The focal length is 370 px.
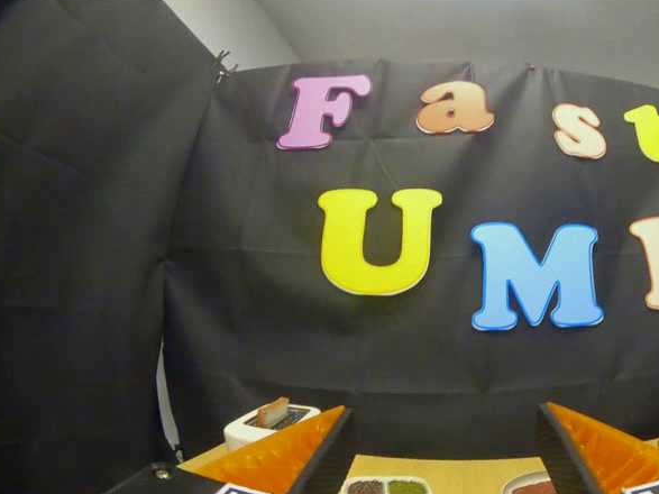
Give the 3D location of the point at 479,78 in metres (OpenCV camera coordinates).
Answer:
(0.448, -0.657, 1.028)

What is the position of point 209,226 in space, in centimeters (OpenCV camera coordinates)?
(-34.6, -6.9, 100.9)

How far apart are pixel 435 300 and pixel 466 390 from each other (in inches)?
10.09

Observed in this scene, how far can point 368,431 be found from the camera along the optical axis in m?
0.76

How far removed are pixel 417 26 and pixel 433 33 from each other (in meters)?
0.12

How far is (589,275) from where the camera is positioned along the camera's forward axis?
74.7 centimetres

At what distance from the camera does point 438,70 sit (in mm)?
1073

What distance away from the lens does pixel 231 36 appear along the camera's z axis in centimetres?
176.1

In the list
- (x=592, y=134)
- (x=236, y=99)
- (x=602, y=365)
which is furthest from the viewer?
(x=236, y=99)

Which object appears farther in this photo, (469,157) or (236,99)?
(236,99)

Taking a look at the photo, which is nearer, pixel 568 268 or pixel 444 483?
pixel 444 483

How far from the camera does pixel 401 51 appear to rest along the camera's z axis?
2146mm

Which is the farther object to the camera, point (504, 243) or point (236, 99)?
point (236, 99)

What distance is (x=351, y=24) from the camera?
2.06 m

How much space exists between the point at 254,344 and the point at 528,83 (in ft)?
4.04

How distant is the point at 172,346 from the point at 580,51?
8.742 feet

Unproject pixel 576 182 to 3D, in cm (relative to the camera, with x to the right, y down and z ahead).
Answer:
(66.4, -22.1, 83.6)

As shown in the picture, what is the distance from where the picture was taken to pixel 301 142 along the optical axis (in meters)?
1.05

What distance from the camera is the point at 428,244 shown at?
876 mm

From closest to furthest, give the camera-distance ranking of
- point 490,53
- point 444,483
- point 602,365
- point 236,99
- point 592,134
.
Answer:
point 444,483, point 602,365, point 592,134, point 236,99, point 490,53

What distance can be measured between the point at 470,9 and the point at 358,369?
89.65 inches

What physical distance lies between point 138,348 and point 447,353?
802mm

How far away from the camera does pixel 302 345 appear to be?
2.832 feet
